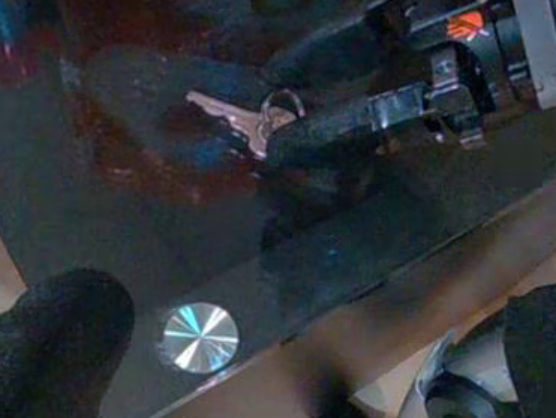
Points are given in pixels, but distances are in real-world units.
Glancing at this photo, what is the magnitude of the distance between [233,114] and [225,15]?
0.06m

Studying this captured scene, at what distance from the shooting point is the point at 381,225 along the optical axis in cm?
27.0

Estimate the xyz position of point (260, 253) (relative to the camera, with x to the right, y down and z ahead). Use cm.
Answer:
(-0.8, 2.0, 25.9)

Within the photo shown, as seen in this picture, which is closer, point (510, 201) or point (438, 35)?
point (438, 35)

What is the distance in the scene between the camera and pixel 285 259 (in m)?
0.26

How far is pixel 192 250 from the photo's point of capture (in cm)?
25.7

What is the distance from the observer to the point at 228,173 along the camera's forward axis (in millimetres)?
274

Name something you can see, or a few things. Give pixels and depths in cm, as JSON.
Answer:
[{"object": "keys", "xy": [239, 120], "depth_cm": 28.5}]

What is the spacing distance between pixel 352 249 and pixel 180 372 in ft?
0.29

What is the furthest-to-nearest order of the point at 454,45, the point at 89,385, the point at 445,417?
the point at 445,417, the point at 454,45, the point at 89,385

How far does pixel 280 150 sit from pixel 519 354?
18.7 centimetres

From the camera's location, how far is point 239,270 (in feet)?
0.83

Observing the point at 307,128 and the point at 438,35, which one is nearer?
the point at 438,35

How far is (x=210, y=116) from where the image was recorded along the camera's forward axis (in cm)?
28.6

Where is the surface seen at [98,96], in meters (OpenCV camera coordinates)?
(-0.086, -0.053, 0.291)

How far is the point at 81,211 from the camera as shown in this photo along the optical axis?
261 millimetres

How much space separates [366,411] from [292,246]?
0.52m

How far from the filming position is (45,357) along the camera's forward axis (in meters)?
0.07
